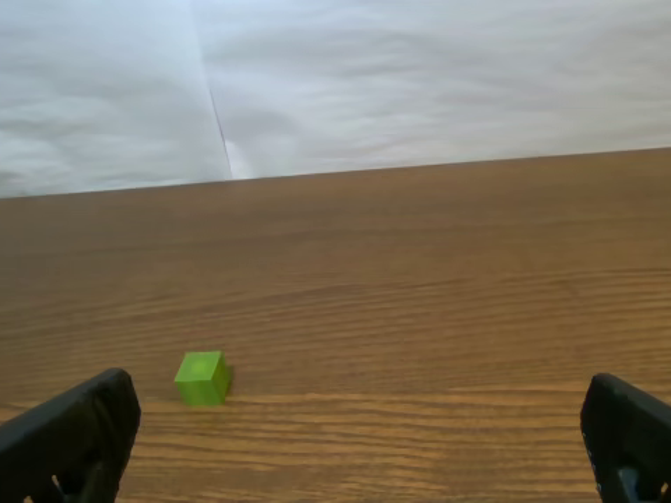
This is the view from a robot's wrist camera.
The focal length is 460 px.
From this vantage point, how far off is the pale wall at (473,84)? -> around 0.563 metres
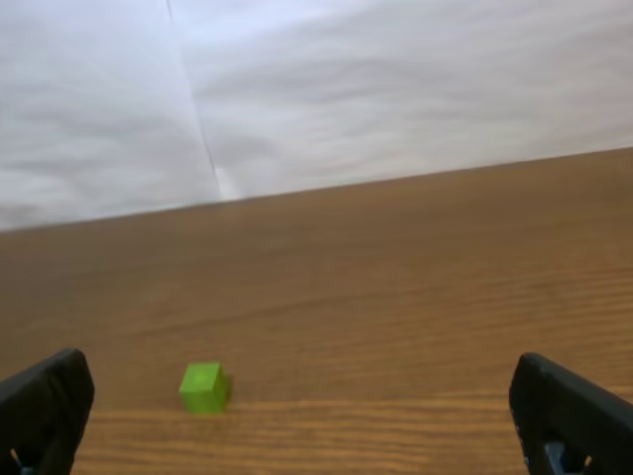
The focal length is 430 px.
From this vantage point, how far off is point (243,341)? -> around 0.388 metres
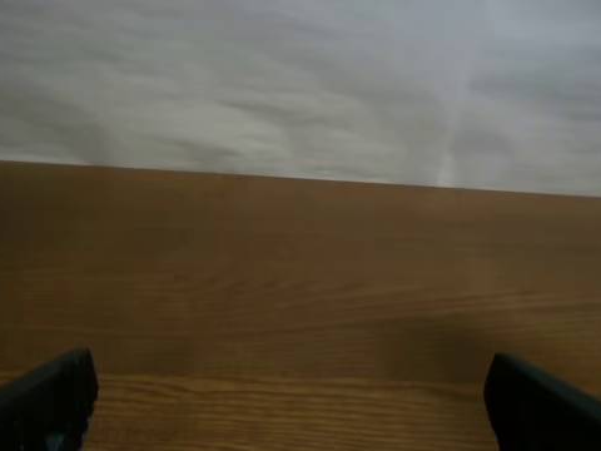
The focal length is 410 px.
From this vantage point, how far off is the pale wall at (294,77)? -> around 0.578 metres
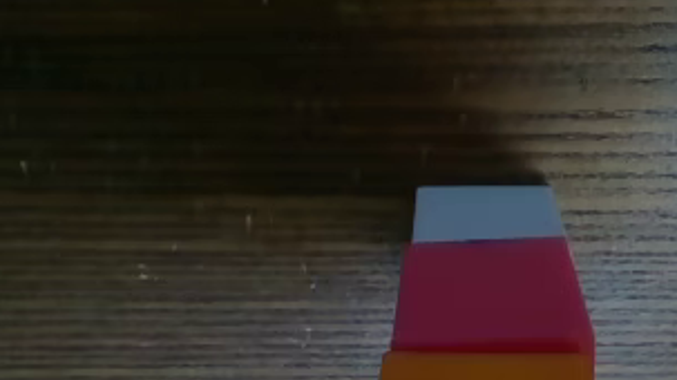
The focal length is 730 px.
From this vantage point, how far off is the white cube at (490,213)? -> around 0.124 metres
